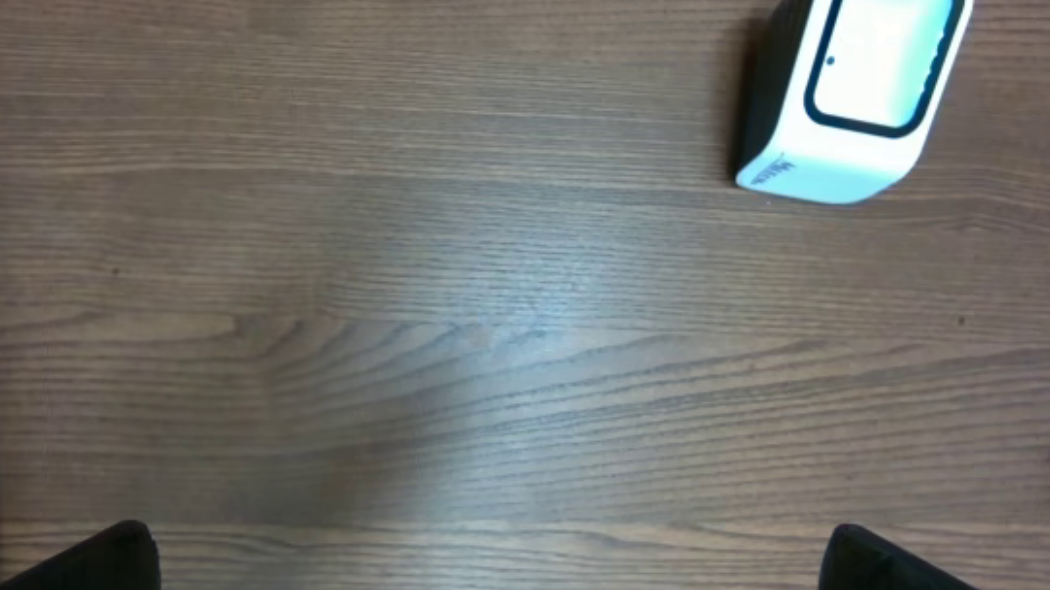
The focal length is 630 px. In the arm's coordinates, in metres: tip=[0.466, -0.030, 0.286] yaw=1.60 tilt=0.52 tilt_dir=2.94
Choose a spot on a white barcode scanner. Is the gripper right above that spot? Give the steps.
White barcode scanner: pixel (862, 39)
Spot straight below the gripper: (417, 414)
Offset right in the picture ~ 0.235 m
Offset up in the picture ~ 0.208 m
Picture right, in the arm's axes = (cos(yaw), sin(yaw)) = (cos(1.60), sin(1.60)) = (-0.029, 1.000)
Picture up, in the arm's axes = (-sin(yaw), cos(yaw)) = (-1.000, -0.029)
Move = offset right * picture right + offset up * picture up = 0.235 * (-0.029, 1.000) + 0.208 * (-1.000, -0.029) = (-0.215, 0.229) m
Goal = tip + move = (0.466, -0.030) + (-0.215, 0.229) = (0.251, 0.199) m
Length of the move = sqrt((-0.215)**2 + 0.229**2) = 0.314 m
Lined up (within 0.02 m)? 0.314 >= 0.02, so no
